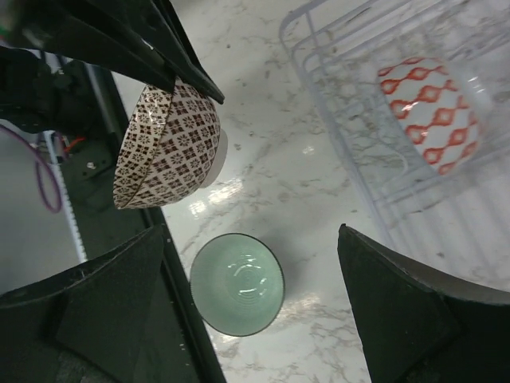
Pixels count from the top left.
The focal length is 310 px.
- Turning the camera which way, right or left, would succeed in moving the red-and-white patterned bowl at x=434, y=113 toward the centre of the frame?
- right
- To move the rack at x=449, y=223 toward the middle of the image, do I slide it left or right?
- left
